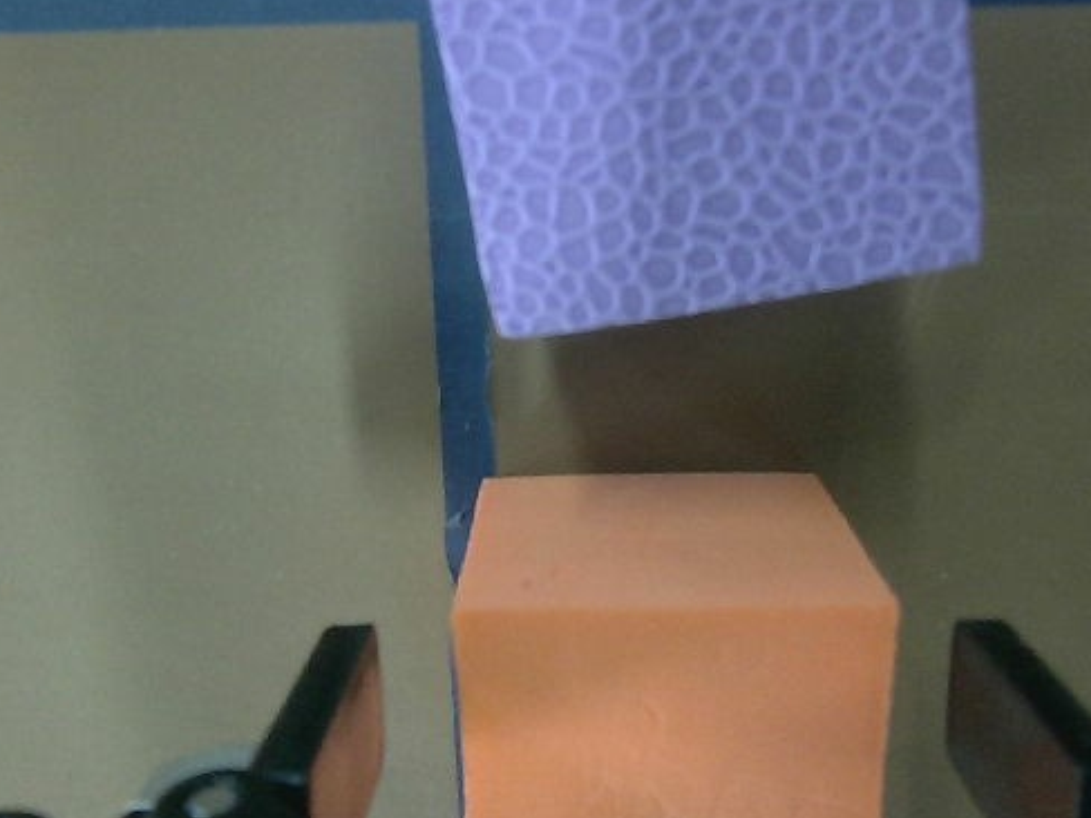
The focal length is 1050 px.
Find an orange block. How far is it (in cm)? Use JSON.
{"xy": [674, 640], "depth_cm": 13.8}
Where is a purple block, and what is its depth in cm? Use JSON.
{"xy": [709, 63], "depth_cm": 11.6}
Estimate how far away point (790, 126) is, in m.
0.12
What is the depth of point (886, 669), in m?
0.14
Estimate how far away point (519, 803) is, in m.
0.14
